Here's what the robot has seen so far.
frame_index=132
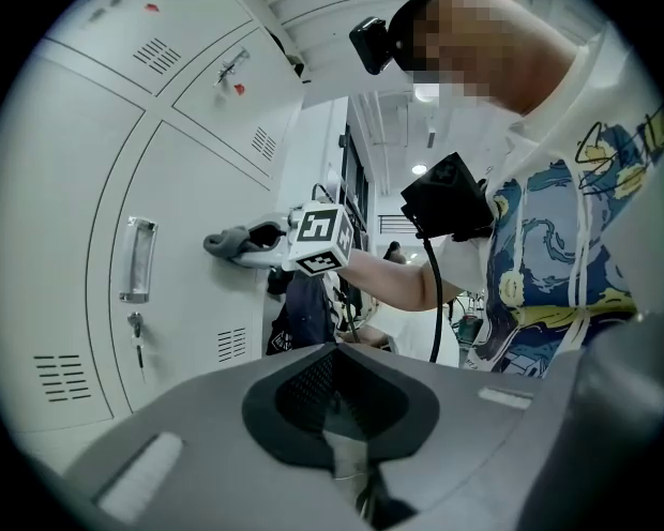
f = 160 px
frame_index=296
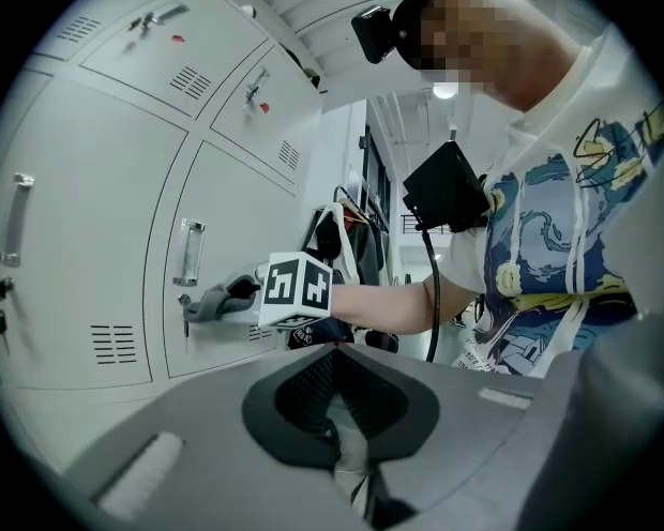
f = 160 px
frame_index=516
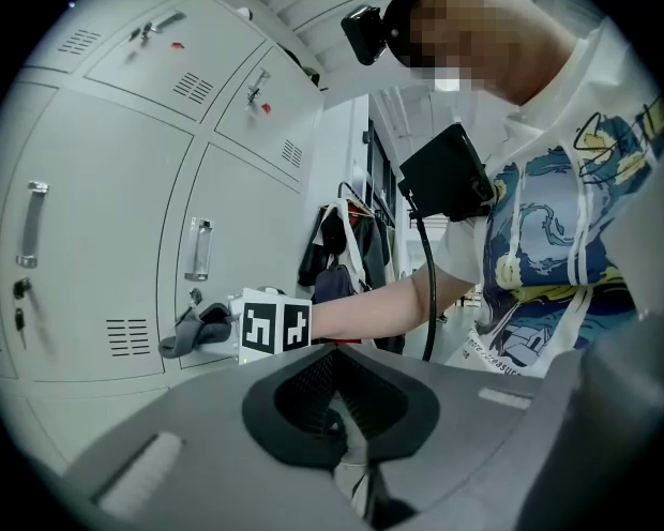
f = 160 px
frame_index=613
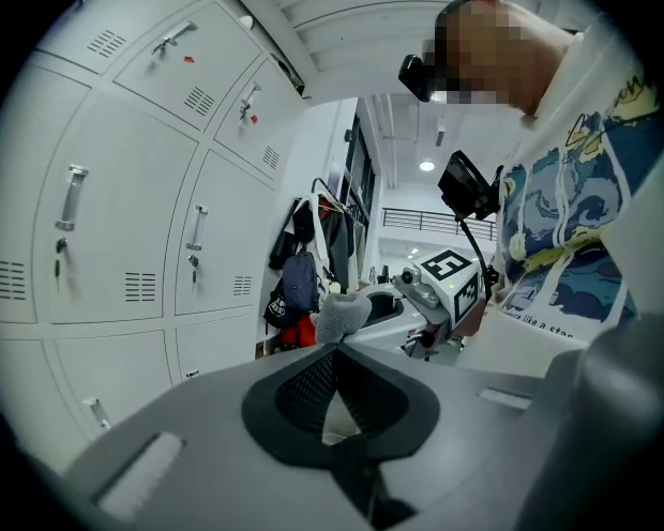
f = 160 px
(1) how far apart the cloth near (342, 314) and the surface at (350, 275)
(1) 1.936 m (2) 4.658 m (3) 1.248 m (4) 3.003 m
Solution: (3)
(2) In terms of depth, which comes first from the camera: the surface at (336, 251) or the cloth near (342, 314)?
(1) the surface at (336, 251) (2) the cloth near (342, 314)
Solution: (2)
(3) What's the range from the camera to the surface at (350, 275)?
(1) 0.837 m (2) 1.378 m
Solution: (2)
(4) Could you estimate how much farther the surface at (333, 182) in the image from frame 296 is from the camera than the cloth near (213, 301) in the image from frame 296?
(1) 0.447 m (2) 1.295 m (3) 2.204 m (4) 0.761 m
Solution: (2)
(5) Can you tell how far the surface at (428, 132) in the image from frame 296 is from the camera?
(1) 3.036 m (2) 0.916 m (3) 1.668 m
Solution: (1)
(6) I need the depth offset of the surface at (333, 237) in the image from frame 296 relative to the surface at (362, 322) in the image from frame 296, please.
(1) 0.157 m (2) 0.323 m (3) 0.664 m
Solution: (3)
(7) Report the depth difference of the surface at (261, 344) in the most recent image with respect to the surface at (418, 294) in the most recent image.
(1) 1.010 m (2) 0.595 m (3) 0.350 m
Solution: (1)
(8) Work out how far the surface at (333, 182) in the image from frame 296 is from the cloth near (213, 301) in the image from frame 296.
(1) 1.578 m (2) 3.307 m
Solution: (1)
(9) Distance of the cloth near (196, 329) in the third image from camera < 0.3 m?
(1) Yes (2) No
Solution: (1)
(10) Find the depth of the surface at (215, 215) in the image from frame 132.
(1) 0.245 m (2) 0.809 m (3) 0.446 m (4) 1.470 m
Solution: (1)
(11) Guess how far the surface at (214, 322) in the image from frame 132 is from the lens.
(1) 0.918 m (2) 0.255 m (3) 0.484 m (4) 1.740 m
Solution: (2)
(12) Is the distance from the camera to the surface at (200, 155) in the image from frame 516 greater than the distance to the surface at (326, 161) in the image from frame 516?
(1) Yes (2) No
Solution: (2)
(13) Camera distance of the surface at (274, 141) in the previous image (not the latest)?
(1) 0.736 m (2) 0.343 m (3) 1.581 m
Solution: (2)
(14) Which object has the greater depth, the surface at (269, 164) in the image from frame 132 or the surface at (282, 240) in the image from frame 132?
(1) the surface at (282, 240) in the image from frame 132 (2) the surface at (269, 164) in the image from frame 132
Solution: (2)
